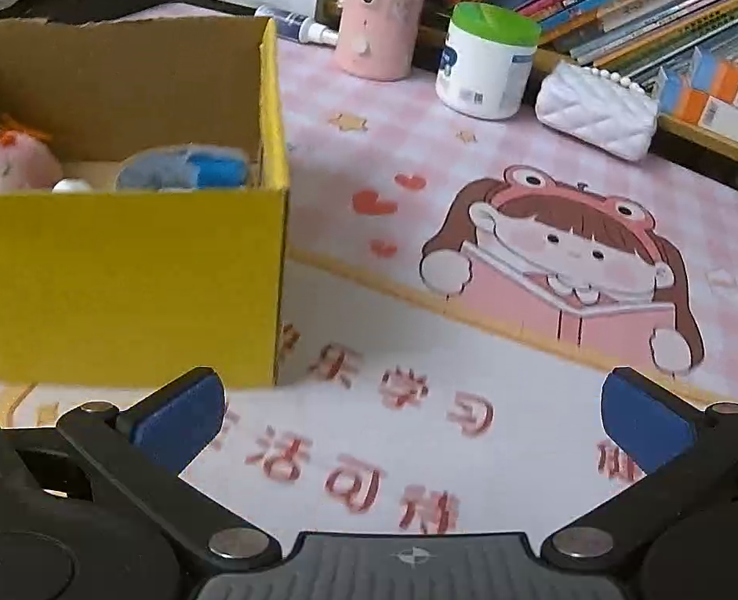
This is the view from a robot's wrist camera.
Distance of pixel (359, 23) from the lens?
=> Roughly 0.545 m.
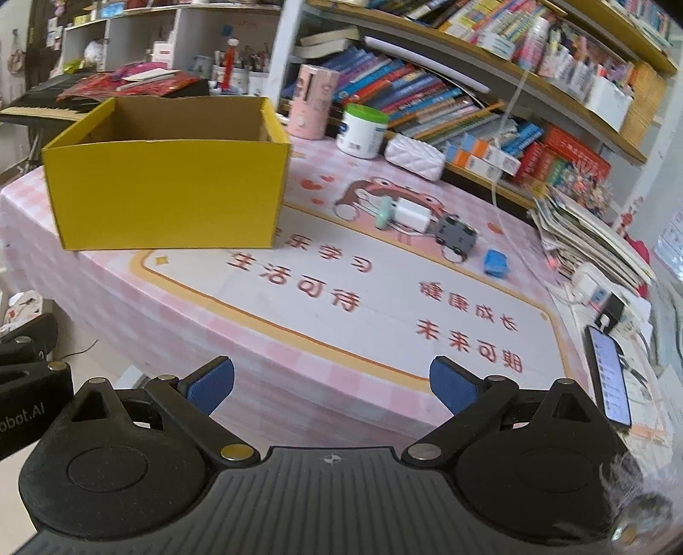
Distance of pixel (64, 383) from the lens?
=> Roughly 0.064 m.
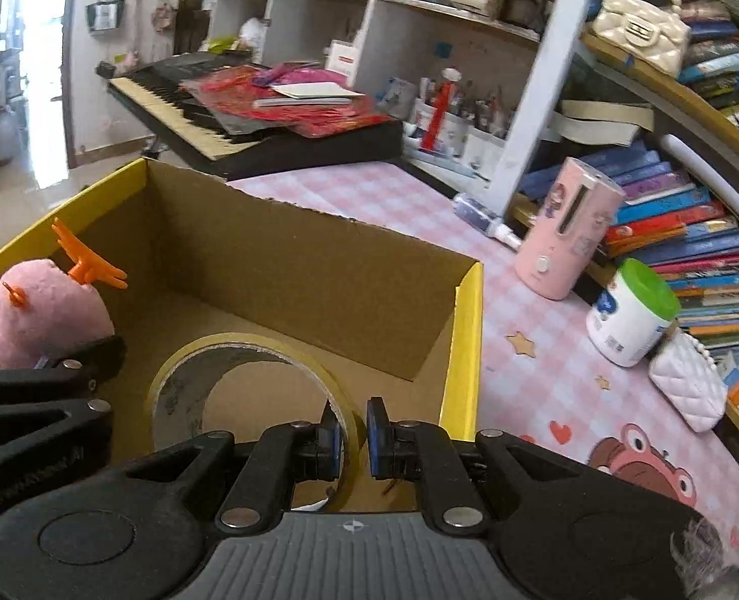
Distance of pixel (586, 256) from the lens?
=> Roughly 0.390 m.
